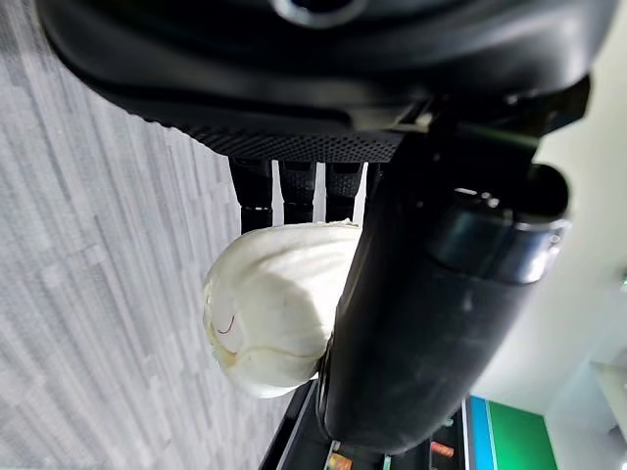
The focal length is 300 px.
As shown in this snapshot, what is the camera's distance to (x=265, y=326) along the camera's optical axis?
3.90 inches

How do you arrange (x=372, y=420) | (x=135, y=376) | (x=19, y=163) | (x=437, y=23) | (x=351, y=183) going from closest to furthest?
(x=437, y=23), (x=372, y=420), (x=351, y=183), (x=19, y=163), (x=135, y=376)

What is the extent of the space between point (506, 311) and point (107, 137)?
3.226 ft

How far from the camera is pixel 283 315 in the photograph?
98mm

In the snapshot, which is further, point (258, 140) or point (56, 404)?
point (56, 404)

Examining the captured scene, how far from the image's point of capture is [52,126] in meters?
0.645

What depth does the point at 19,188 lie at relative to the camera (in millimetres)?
611

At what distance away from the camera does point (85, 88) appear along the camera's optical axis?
27.18 inches

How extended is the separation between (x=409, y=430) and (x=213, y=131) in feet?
0.282

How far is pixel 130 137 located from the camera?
82.3 centimetres

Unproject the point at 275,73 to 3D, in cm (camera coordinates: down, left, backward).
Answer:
(-2.7, 0.8, -4.5)

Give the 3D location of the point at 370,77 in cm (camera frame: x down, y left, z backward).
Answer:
(-2.5, -0.6, -4.4)

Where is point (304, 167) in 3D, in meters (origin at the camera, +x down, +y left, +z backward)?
(-0.035, 0.011, -0.130)

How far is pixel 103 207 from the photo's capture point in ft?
2.607

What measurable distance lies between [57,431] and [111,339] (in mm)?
262

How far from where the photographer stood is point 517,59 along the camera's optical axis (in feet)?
0.134

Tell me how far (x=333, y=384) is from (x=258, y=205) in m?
0.088

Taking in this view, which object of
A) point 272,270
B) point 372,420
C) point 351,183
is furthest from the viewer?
point 351,183

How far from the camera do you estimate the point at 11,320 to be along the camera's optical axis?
649mm

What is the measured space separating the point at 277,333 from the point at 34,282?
88.7 centimetres

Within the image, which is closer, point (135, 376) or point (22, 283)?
point (22, 283)

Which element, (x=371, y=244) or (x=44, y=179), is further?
(x=44, y=179)

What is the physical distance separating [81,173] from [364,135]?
92.1 cm
